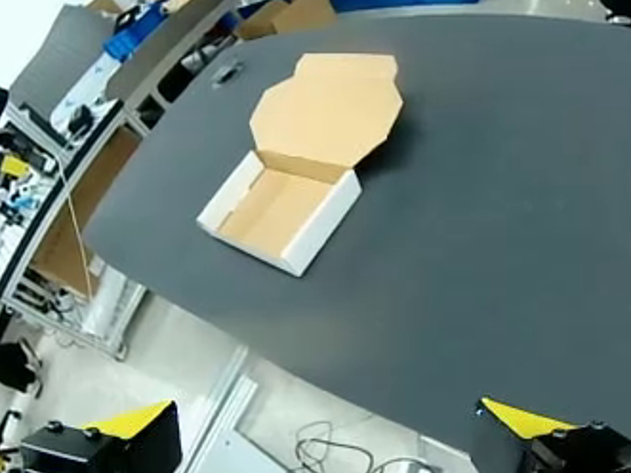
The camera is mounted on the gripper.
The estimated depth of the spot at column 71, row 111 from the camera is 220.8 cm.
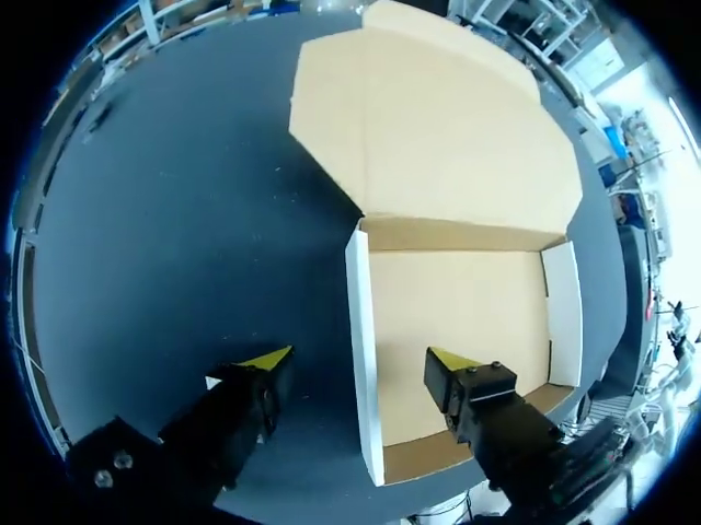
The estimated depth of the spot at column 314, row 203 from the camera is 14.3 cm.
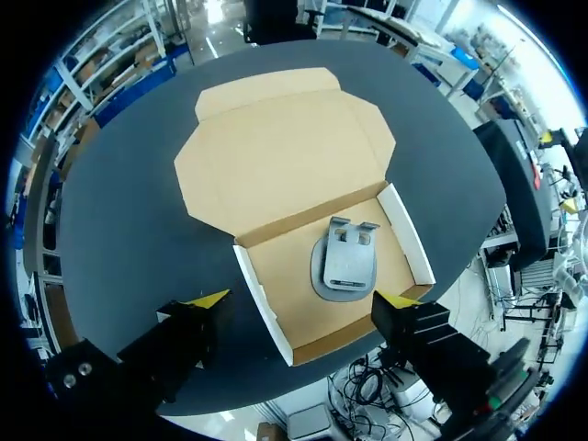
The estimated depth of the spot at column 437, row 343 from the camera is 4.8 cm.
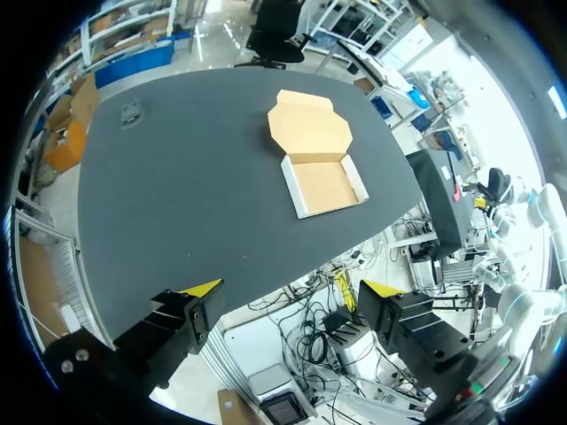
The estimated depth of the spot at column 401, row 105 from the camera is 264.5 cm.
